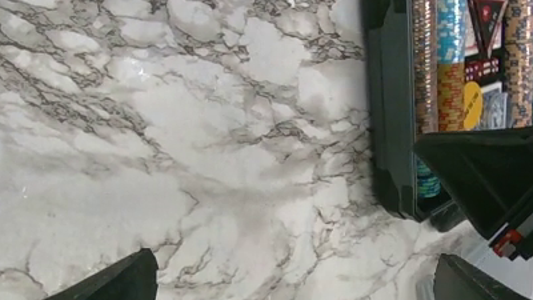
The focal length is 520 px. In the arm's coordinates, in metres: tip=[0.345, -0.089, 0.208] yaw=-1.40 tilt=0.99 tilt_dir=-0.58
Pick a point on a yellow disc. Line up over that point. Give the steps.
Yellow disc: at (471, 91)
Spot straight below the gripper: (47, 184)
Error right in the image ≈ 0.395 m
Error up in the image ≈ 0.047 m
Image right, in the arm's axes = (cos(yaw), sin(yaw)) = (cos(-1.40), sin(-1.40)) = (0.170, -0.985)
Image up, in the arm's axes = (-sin(yaw), cos(yaw)) = (0.985, 0.170)
Move = error right × image right + error up × image up = 0.395 × (0.170, -0.985) + 0.047 × (0.985, 0.170) = (0.113, -0.381) m
Goal = tip + move = (0.345, -0.089) + (0.113, -0.381) = (0.458, -0.470) m
Length of the move = √(0.113² + (-0.381)²) = 0.397 m
Lined up before moving (within 0.02 m)? 0.397 ≥ 0.02, so no
